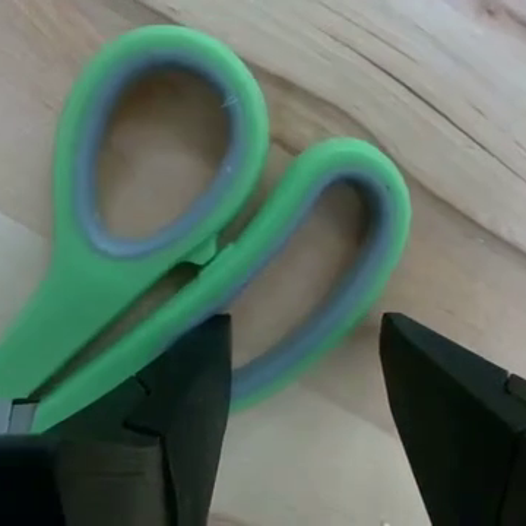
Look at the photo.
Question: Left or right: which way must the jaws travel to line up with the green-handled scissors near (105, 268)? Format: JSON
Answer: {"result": "left"}

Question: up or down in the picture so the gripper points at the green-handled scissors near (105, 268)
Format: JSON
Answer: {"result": "up"}

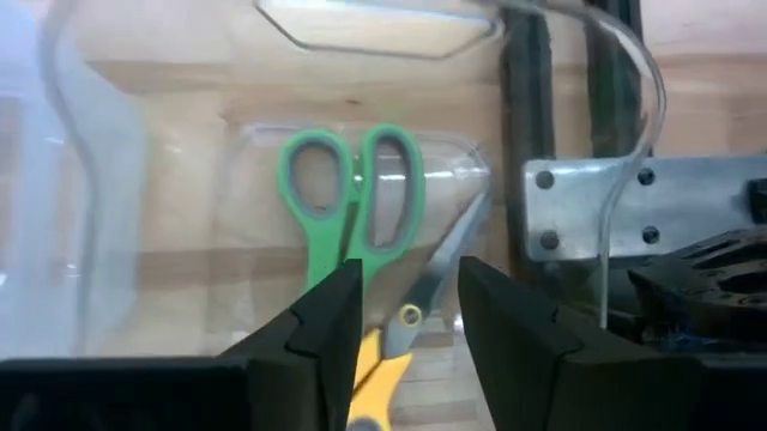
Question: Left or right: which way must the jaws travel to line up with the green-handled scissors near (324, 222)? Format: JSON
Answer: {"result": "left"}

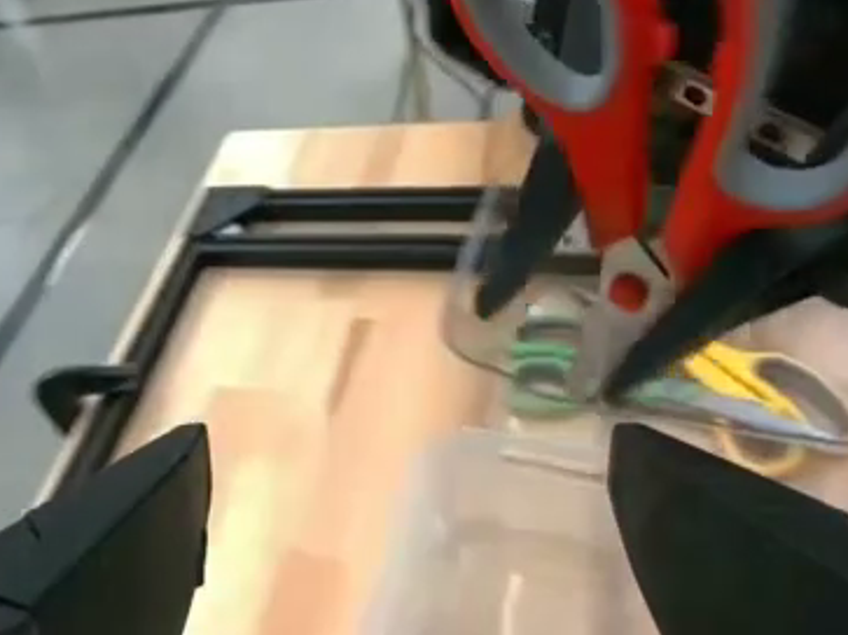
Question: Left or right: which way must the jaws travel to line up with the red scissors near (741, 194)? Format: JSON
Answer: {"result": "right"}

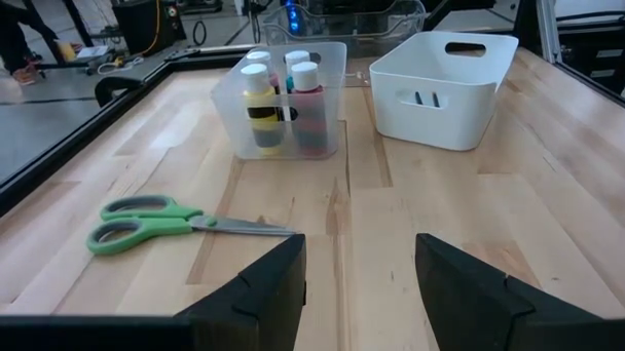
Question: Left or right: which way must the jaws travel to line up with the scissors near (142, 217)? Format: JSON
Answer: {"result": "left"}

